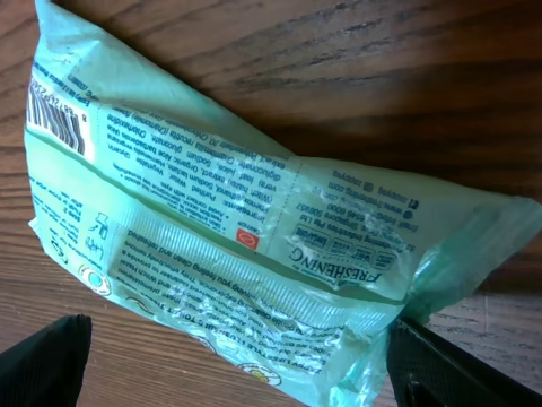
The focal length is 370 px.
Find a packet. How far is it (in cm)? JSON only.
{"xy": [239, 249], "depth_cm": 8.6}
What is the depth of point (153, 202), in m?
0.092
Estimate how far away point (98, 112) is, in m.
0.090
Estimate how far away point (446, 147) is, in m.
0.081
